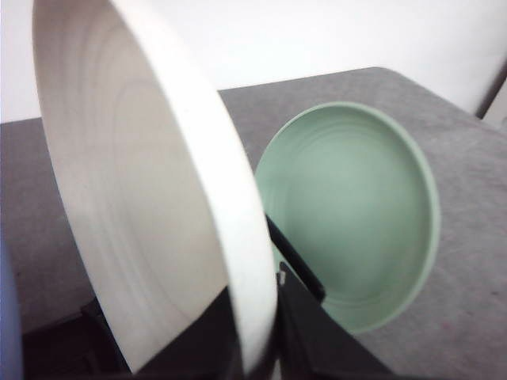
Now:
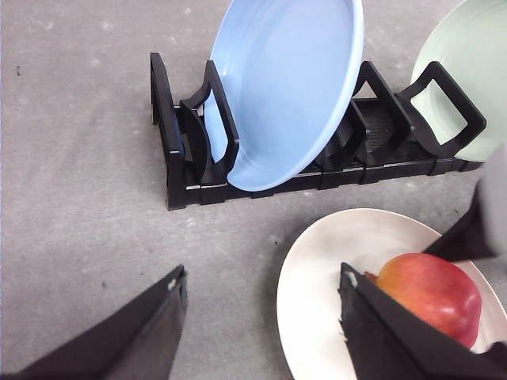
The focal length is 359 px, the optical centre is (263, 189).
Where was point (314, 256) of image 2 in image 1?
out of view
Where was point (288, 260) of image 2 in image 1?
out of view
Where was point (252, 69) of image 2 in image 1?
out of view
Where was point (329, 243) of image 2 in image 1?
out of view
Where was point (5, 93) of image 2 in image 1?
out of view
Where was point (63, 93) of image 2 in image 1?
out of view
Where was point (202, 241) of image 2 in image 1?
out of view
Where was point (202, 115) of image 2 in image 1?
out of view
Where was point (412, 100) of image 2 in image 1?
hidden
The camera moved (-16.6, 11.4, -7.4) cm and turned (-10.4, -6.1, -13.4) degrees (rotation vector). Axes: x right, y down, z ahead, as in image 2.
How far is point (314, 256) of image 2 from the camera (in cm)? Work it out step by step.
Same point in image 1: out of view, so can't triangulate
Estimated depth ~ 32.6 cm
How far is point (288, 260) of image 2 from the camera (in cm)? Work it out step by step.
Same point in image 1: out of view, so can't triangulate
Estimated depth ~ 30.0 cm
